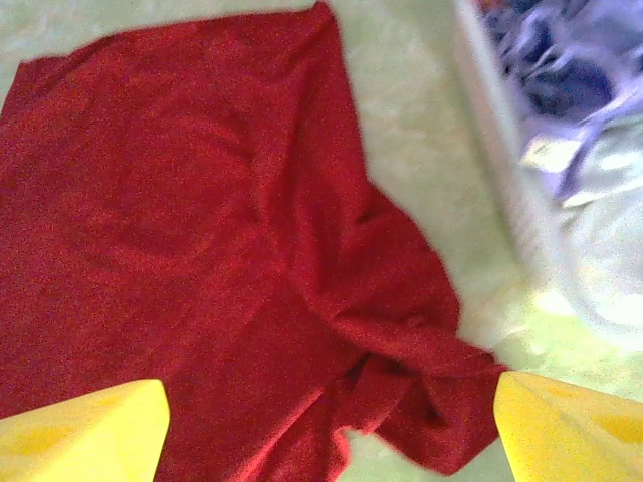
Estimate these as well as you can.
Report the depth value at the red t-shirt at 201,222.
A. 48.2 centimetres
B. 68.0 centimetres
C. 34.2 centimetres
C

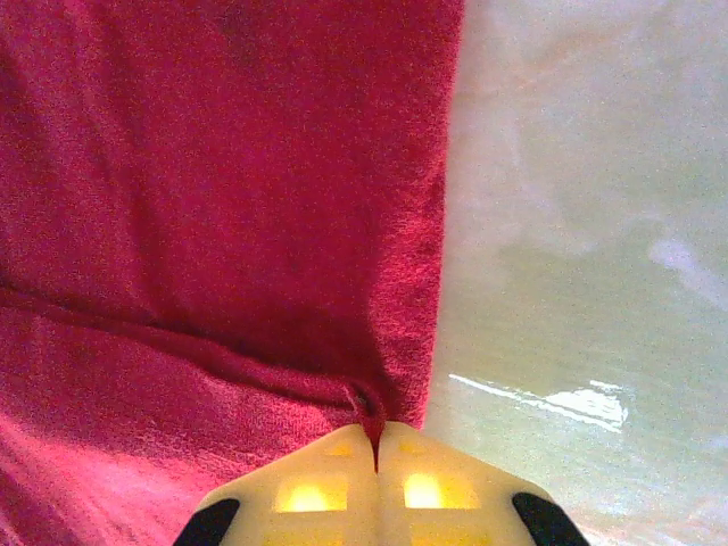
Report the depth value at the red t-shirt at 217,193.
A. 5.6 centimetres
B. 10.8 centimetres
B

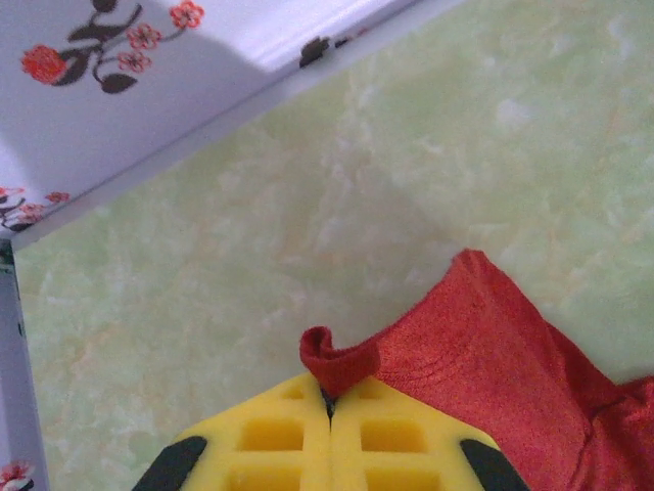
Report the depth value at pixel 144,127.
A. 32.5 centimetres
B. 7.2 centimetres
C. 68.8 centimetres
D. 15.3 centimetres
A

